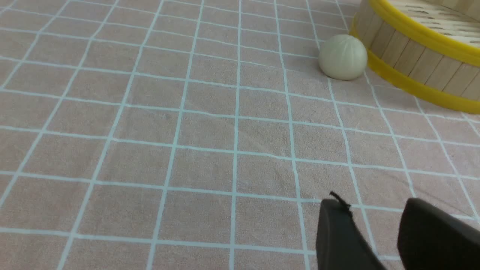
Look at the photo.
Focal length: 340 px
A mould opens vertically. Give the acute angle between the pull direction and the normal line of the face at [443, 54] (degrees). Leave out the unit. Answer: 89
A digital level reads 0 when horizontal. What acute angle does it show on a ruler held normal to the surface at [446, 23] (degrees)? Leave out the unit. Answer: 87
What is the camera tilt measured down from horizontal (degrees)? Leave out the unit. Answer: 45
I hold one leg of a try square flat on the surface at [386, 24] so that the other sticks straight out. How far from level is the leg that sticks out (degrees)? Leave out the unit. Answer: 2
